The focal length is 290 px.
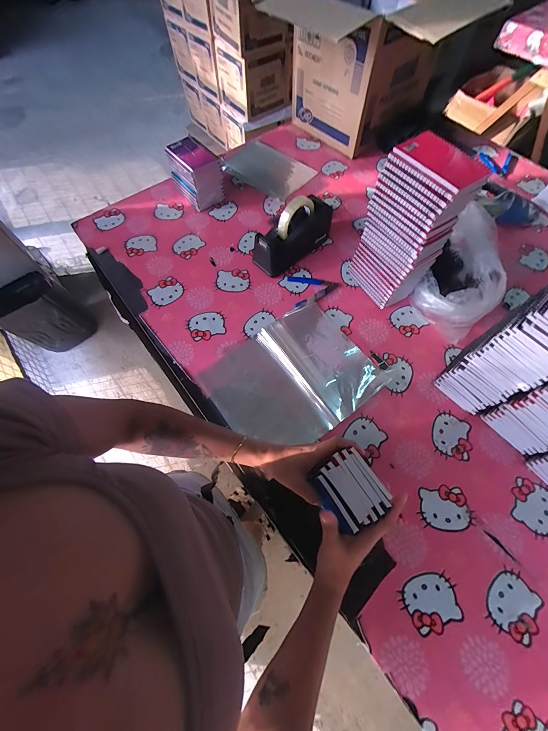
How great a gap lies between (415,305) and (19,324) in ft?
5.828

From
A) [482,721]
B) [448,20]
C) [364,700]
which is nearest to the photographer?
[482,721]

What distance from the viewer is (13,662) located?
14.5 cm

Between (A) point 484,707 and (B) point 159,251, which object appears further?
(B) point 159,251

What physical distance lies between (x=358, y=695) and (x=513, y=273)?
1.555 meters

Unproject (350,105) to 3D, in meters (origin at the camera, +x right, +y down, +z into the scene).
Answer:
(0.229, -0.780, 0.873)

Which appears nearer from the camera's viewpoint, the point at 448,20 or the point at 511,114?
the point at 448,20

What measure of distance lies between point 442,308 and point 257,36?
223.8 cm

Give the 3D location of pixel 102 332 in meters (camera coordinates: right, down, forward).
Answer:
(-1.049, -0.203, 1.783)

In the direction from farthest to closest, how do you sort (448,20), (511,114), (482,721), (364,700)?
1. (511,114)
2. (364,700)
3. (448,20)
4. (482,721)

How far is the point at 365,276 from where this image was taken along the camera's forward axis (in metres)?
0.696

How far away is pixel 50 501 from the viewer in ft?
0.667

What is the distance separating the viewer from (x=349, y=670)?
45.50 inches

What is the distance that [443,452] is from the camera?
55.2cm

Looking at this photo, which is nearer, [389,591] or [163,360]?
[389,591]

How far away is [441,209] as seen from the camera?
0.457 m

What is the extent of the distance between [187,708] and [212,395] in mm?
446

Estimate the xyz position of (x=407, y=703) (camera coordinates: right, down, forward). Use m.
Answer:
(0.188, 0.475, 0.409)

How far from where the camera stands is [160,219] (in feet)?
2.753

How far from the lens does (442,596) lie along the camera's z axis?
45.9cm

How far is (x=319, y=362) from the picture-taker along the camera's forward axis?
631mm

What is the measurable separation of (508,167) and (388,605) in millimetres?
1252

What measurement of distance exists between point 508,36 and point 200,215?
2.065 meters
